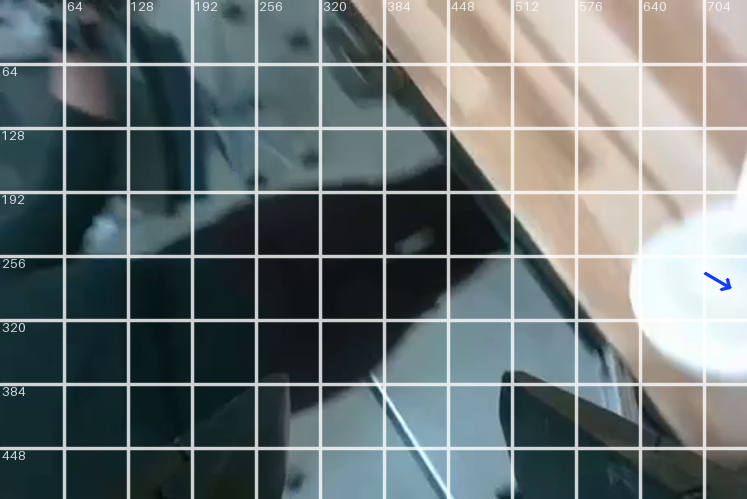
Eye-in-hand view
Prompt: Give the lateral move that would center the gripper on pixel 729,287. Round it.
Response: Right by 23 centimetres.

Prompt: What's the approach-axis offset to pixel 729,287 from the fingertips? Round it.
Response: 21 centimetres.

